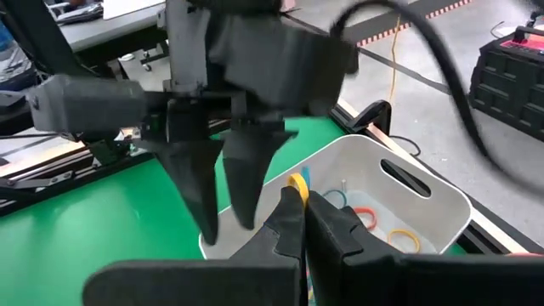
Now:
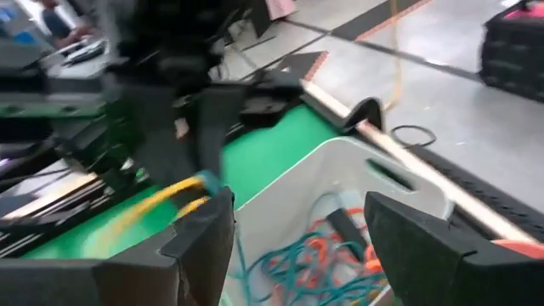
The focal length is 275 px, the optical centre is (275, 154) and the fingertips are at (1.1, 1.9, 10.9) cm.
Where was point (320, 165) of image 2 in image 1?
[332, 160]
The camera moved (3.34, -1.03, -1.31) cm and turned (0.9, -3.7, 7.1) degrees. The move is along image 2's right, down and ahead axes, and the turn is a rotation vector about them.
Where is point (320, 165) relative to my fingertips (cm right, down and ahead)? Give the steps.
Same point in image 1: (332, 160)
Lens distortion: small
Without the rotation = (332, 160) rotated by (-0.9, 3.7, -7.1) degrees = (351, 156)
Disparity in x = 351 - 320 = 31 px
Pixels from centre = 351 - 275 = 76 px
Depth = (focal length * move right - pixels from centre * move ahead) / disparity = (275 * 3.34 - 76 * (-1.31)) / 31 = (918.5 - (-99.56)) / 31 = 1018.06 / 31 = 32.8 cm
Right of the camera = (x - centre x) * depth / focal length = (320 - 275) * 32.8 / 275 = 5.4 cm
Down from the camera = (y - centre y) * depth / focal length = (165 - 154) * 32.8 / 275 = 1.3 cm
From the fingertips = (right, down, depth) - fingertips = (5.4, 1.3, 32.8) - (1.1, 1.9, 10.9) = (4.3, -0.6, 21.9) cm
Between the fingers? no
